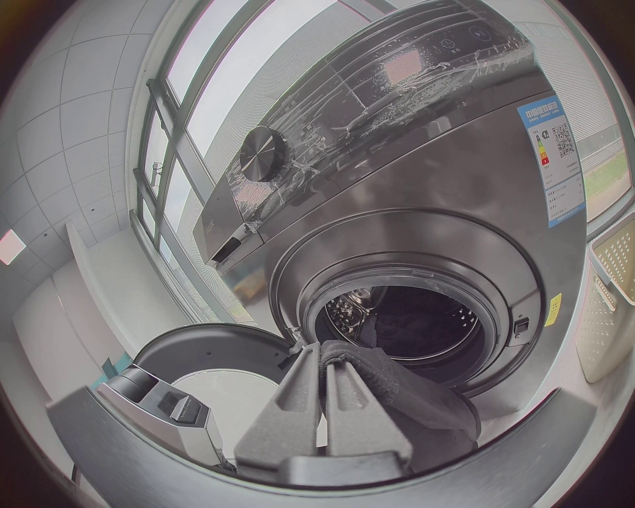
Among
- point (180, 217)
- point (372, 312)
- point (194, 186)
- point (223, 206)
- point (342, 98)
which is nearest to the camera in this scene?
point (342, 98)

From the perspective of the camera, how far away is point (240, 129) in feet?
2.759

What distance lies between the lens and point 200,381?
0.765 ft

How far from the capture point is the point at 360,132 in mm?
116

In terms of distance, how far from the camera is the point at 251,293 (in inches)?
12.52

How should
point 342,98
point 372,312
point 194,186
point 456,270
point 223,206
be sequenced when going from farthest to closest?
point 194,186 > point 372,312 > point 223,206 > point 456,270 > point 342,98

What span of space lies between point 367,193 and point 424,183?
49 mm

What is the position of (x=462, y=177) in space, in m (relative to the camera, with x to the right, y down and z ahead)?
(0.115, -0.061, 0.103)

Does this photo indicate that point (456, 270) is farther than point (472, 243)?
Yes

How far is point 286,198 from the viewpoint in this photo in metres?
0.176

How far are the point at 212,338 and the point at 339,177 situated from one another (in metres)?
0.318

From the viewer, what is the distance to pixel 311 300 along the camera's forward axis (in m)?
0.254

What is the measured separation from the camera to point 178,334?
9.41 inches

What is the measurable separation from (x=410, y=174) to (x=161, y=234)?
281.7 cm

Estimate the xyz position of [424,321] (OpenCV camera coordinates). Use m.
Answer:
(0.295, 0.188, 0.409)

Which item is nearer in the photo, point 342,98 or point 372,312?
point 342,98

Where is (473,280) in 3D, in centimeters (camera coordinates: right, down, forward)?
(16.5, 2.8, 14.2)

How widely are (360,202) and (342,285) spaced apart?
108 mm

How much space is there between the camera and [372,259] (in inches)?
7.24

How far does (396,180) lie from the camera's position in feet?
0.424

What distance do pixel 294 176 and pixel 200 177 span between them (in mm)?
1350

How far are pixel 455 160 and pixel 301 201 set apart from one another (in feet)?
0.476

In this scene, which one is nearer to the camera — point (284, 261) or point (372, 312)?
point (284, 261)
